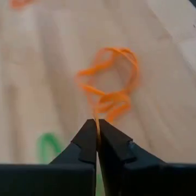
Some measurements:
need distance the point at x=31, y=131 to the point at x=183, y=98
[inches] 5.6 inches.
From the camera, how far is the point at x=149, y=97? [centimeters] 16.8 centimeters.
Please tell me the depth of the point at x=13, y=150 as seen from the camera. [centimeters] 15.2 centimeters.
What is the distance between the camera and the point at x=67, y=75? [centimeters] 18.3 centimeters.
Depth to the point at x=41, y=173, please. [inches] 1.3 inches.
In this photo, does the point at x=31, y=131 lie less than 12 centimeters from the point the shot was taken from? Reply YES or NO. NO.
